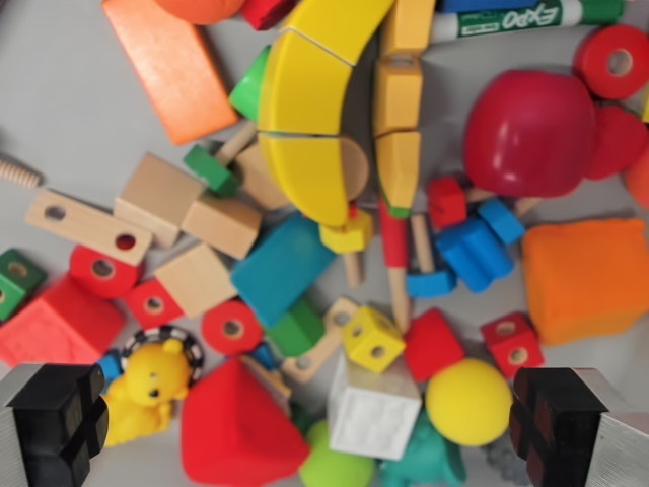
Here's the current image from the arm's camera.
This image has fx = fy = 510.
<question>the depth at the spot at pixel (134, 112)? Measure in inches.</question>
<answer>13.4</answer>
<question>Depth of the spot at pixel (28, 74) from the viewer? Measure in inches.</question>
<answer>13.0</answer>
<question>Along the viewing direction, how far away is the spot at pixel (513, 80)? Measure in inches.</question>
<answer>11.5</answer>
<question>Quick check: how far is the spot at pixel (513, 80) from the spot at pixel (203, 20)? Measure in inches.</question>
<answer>6.9</answer>
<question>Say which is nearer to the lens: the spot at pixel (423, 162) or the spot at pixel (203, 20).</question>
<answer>spot at pixel (203, 20)</answer>
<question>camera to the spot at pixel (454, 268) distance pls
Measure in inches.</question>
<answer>14.0</answer>
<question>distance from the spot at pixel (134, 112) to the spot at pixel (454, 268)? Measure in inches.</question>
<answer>9.4</answer>
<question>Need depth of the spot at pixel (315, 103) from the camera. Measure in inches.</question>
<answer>10.8</answer>
